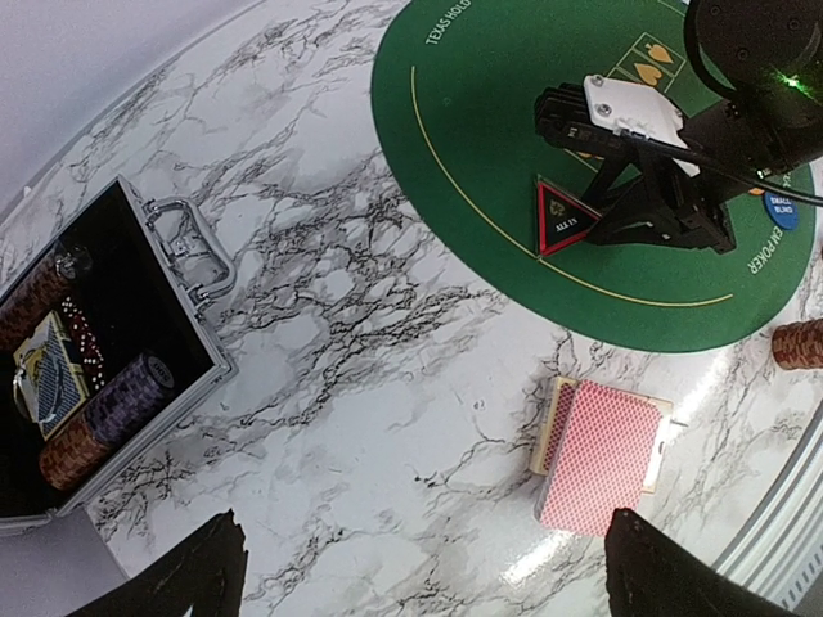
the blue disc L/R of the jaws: Right
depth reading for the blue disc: 314 mm
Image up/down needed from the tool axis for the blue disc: Up
